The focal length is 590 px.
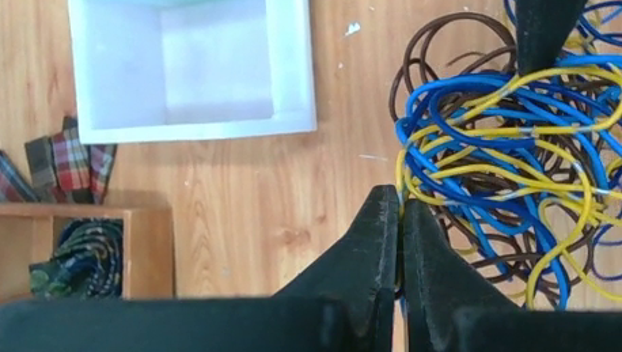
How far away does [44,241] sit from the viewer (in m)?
0.614

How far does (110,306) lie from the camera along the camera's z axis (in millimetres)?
37

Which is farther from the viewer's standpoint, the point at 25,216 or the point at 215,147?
the point at 25,216

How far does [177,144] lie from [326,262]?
1.478ft

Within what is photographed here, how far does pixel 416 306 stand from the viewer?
0.080 m

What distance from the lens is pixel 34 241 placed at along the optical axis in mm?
621

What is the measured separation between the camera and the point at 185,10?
505mm

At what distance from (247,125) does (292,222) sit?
103 mm

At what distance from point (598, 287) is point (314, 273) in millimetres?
302

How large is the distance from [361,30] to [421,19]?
4.7 centimetres

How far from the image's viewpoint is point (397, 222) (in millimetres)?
122

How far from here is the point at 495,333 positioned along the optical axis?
33 millimetres

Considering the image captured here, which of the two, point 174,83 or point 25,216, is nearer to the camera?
point 174,83

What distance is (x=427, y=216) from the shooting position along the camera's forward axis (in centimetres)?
12.3

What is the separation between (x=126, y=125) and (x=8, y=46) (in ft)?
0.799

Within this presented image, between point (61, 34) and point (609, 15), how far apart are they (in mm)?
503

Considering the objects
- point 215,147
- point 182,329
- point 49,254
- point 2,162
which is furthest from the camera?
point 2,162

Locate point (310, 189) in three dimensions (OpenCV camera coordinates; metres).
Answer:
(0.001, 0.010, 0.458)

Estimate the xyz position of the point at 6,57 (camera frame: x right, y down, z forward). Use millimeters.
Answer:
(-312, -124, 655)

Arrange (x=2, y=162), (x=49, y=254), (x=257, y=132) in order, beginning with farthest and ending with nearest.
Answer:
(x=2, y=162) → (x=49, y=254) → (x=257, y=132)

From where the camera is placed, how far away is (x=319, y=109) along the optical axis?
1.456 feet

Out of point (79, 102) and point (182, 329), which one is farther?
point (79, 102)

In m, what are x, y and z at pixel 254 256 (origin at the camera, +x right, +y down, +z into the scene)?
(-0.043, 0.065, 0.497)
